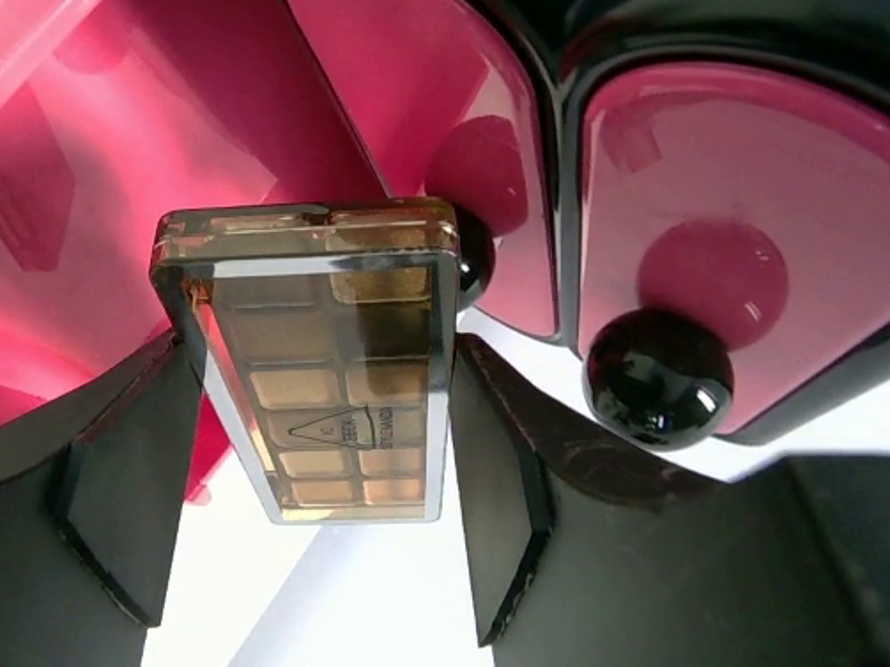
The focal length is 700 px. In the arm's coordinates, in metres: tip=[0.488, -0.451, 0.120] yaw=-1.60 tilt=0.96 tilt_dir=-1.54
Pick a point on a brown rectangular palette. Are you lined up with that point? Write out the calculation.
Brown rectangular palette: at (328, 383)
Spot straight below the gripper: (324, 343)
Offset right in the image ~ -0.006 m
Offset up in the image ~ -0.005 m
Image right, in the arm's axes = (cos(yaw), sin(yaw)) = (cos(-1.60), sin(-1.60)) = (-0.029, -1.000)
Image up, in the arm's axes = (-sin(yaw), cos(yaw)) = (1.000, -0.029)
Move = offset right * image right + offset up * image up = -0.006 * (-0.029, -1.000) + (-0.005) * (1.000, -0.029) = (-0.005, 0.006) m
Goal = tip + move = (0.488, -0.451) + (-0.005, 0.006) = (0.483, -0.445) m
Distance to move = sqrt((-0.005)**2 + 0.006**2) = 0.008 m
Lined up (within 0.02 m)? 0.008 < 0.02, so yes
